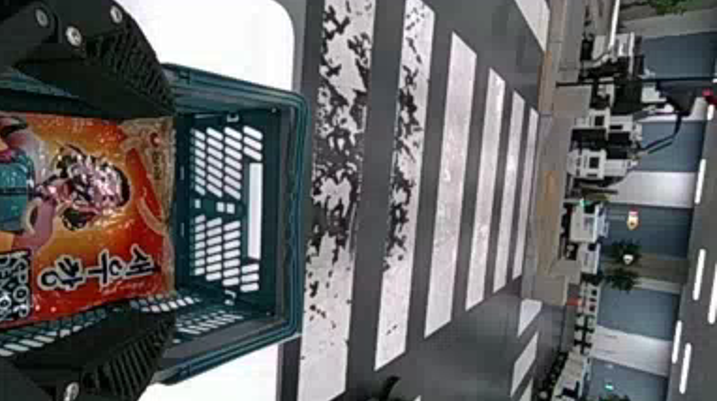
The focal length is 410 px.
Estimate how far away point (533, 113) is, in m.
5.29
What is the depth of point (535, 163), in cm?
568.3
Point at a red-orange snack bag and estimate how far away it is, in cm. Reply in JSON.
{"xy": [77, 173], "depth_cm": 30.6}
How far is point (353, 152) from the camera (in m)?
2.04
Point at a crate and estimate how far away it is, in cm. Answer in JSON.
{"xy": [235, 302], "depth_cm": 39.5}
